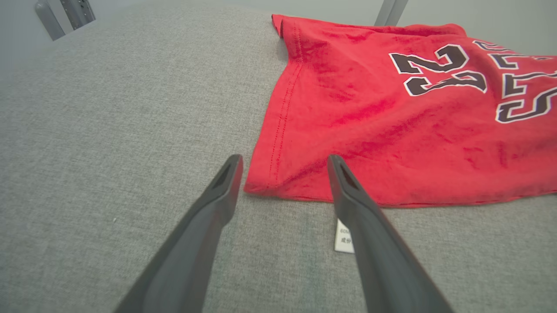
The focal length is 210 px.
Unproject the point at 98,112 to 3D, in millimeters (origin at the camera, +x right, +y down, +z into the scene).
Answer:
(-143, -30, 165)

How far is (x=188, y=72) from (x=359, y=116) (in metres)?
0.167

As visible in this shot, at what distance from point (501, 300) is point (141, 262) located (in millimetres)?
216

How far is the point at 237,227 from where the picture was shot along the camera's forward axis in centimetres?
12.7

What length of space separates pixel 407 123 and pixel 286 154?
3.99 inches

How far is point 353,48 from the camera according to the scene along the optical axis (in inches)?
10.35

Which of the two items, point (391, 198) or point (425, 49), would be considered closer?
point (391, 198)

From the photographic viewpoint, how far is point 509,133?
0.182 m

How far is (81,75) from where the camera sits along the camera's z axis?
191 millimetres

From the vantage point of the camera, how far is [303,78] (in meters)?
0.211

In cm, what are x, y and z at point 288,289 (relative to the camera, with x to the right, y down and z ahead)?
(0.6, 7.7, 11.5)

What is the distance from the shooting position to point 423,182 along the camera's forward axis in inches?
5.72

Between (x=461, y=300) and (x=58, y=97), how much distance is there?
0.330m

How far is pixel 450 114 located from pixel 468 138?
29 millimetres

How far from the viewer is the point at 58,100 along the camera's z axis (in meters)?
0.169

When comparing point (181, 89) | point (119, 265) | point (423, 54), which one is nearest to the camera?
point (119, 265)

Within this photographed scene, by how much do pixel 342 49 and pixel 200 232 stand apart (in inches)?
8.81

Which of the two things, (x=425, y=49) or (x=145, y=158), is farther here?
(x=425, y=49)

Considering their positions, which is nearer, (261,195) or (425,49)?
(261,195)

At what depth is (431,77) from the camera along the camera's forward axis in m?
0.233

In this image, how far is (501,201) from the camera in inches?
6.06

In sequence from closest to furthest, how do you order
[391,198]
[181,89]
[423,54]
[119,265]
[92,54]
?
1. [119,265]
2. [391,198]
3. [181,89]
4. [92,54]
5. [423,54]

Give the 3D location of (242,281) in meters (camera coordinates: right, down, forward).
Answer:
(-0.019, 0.072, 0.115)
